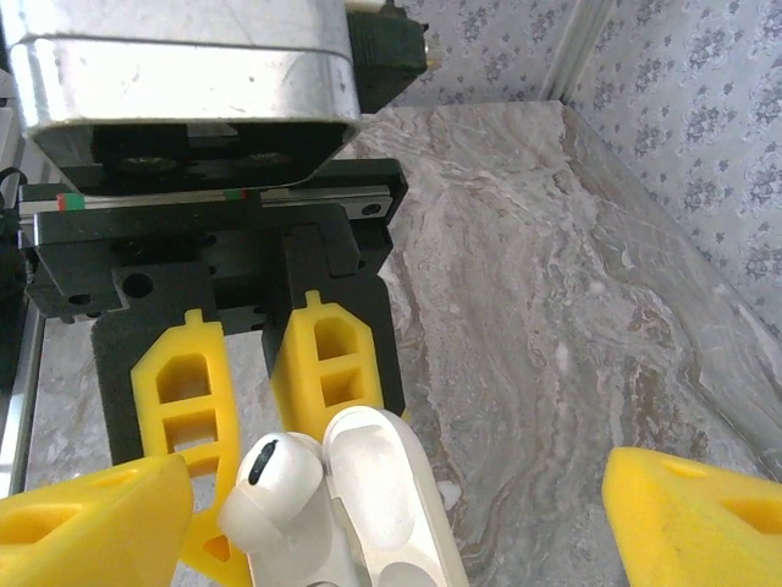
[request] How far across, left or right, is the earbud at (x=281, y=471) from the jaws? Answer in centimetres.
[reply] 2.3 cm to the left
